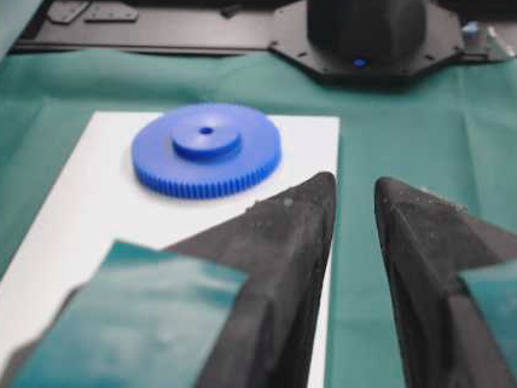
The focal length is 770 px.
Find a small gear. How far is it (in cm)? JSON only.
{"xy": [208, 150], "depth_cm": 66.6}
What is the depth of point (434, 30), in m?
0.937
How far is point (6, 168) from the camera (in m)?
0.707
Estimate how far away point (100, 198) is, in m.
0.658
